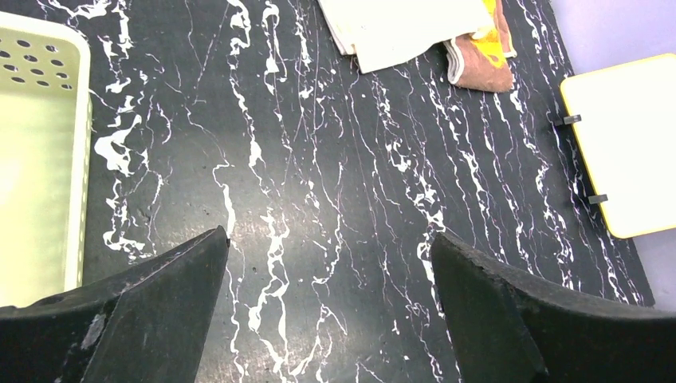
Operator: How big is the sideways gap from the hand to the green basket @ 45,107, and which way? A rough figure will do.
Robot: Left: 0.23 m.
